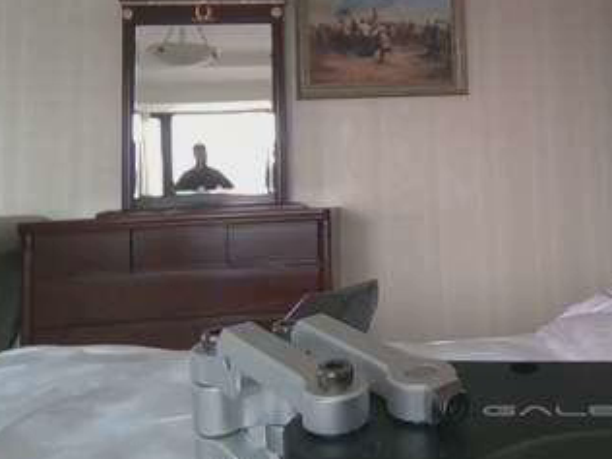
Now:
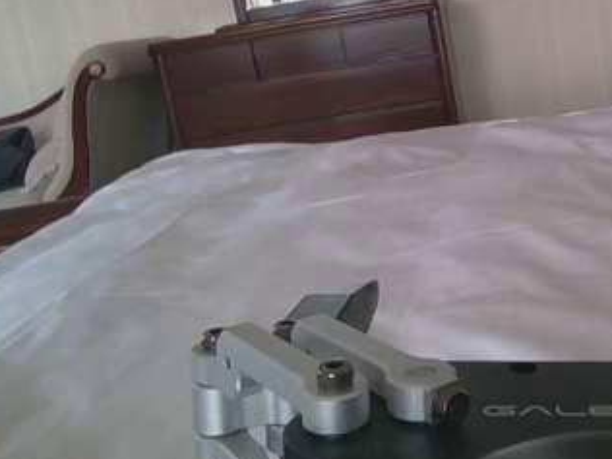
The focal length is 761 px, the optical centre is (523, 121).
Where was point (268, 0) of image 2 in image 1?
[158, 190]
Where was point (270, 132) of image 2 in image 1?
[130, 329]
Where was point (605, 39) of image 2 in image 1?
[490, 265]
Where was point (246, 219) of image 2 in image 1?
[85, 431]
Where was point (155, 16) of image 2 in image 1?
[34, 194]
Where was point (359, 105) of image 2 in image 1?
[231, 309]
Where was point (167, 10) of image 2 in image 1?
[48, 189]
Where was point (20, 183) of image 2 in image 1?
out of view
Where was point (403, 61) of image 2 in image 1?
[286, 267]
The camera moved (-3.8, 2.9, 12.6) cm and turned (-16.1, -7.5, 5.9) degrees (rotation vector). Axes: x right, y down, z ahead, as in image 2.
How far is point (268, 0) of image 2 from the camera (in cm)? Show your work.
Match in image 1: (158, 190)
Lens distortion: small
With the camera's turn undone = (158, 190) rotated by (16.1, 7.5, -5.9) degrees = (270, 7)
Parallax in y = 7 − 0 = 7 px, too small to triangulate
Depth by eye ≈ 340.3 cm
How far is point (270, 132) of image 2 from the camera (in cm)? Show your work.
Match in image 1: (130, 329)
Lens distortion: small
With the camera's turn undone = (130, 329) rotated by (16.1, 7.5, -5.9) degrees = (272, 136)
Parallax in y = 136 − 132 = 4 px, too small to triangulate
Depth by eye ≈ 306.3 cm
